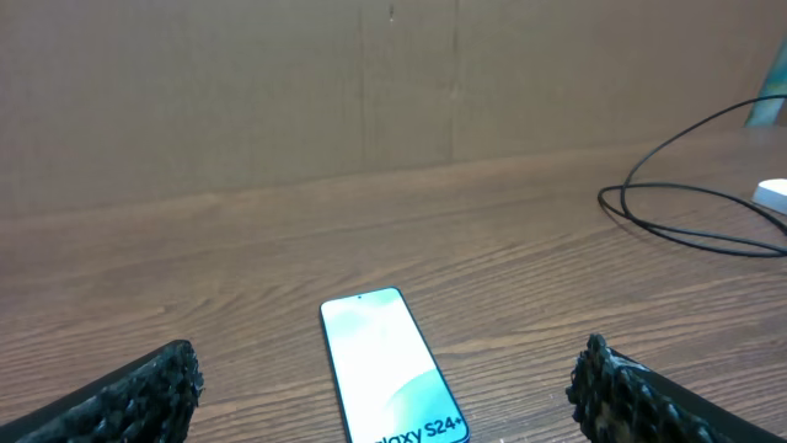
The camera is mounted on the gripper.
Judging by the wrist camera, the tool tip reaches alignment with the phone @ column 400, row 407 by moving down.
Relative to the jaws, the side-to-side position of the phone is 0.4 cm right.
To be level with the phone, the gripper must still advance 11.4 cm.
